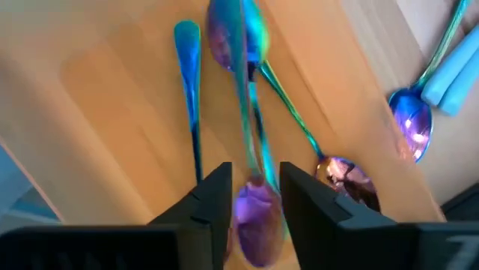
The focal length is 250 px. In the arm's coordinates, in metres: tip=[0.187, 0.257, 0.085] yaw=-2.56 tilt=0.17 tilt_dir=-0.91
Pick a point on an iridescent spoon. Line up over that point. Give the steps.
Iridescent spoon: pixel (251, 162)
Spot straight below the gripper: (253, 138)
Error right in the picture ≈ -0.001 m
Error up in the picture ≈ -0.020 m
Picture right, in the arm's axes = (cos(yaw), sin(yaw)) = (cos(-2.56), sin(-2.56)) = (-0.836, -0.549)
Picture up, in the arm's axes = (-sin(yaw), cos(yaw)) = (0.549, -0.836)
Move = error right × picture right + error up × picture up = -0.001 × (-0.836, -0.549) + (-0.020) × (0.549, -0.836) = (-0.010, 0.017) m
New position = tip + move = (0.187, 0.257) + (-0.010, 0.017) = (0.177, 0.274) m
Length of the move = √((-0.010)² + 0.017²) = 0.01972 m
Lined up before the move (within 0.02 m)? 0.01972 < 0.02, so yes
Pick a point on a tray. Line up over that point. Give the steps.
Tray: pixel (105, 119)
Spot straight below the gripper: (253, 138)
Error right in the picture ≈ -0.115 m
Error up in the picture ≈ 0.015 m
Picture right, in the arm's axes = (cos(yaw), sin(yaw)) = (cos(-2.56), sin(-2.56)) = (-0.836, -0.549)
Picture up, in the arm's axes = (-sin(yaw), cos(yaw)) = (0.549, -0.836)
Move = error right × picture right + error up × picture up = -0.115 × (-0.836, -0.549) + 0.015 × (0.549, -0.836) = (0.104, 0.051) m
New position = tip + move = (0.187, 0.257) + (0.104, 0.051) = (0.291, 0.308) m
Length of the move = √(0.104² + 0.051²) = 0.116 m
Lined up before the move (within 0.02 m)? 0.116 ≥ 0.02, so no
